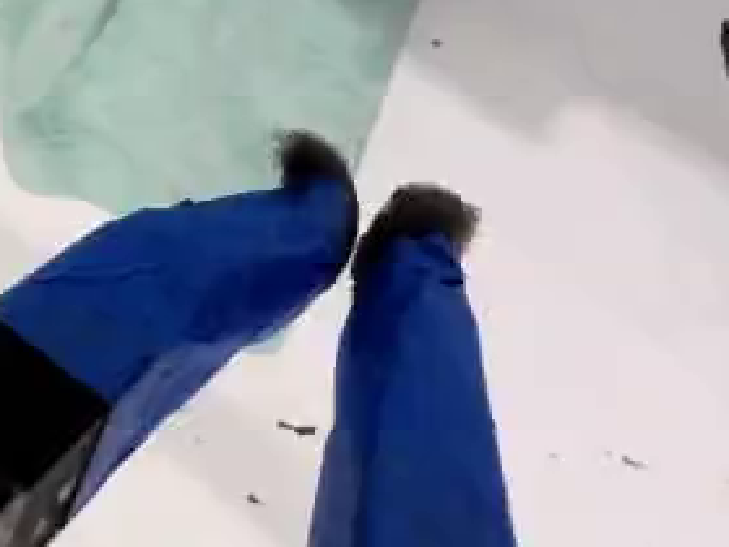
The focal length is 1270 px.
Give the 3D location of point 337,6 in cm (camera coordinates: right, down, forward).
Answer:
(-0.5, -5.2, 25.4)

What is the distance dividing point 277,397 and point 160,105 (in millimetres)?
85

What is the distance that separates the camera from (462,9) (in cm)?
24.2

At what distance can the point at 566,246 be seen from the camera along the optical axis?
0.813 ft

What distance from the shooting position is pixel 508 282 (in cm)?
26.1

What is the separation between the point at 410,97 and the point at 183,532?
0.653 feet

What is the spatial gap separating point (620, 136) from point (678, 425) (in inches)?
2.30

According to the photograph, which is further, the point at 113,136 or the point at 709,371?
the point at 113,136

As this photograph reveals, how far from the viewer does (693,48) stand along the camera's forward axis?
0.213 m

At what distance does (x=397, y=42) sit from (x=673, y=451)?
0.097 m

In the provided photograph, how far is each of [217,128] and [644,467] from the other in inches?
4.79

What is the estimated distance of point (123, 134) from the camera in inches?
12.64

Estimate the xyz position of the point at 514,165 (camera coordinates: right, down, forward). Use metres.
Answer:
(0.029, -0.021, 0.248)

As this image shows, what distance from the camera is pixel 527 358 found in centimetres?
26.6

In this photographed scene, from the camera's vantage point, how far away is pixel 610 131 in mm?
231

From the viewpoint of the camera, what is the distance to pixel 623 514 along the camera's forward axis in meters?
0.266

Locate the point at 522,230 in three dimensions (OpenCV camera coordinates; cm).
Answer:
(3.1, -0.8, 25.3)

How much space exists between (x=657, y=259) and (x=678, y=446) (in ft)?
0.131

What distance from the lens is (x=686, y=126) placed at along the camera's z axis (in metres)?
0.220
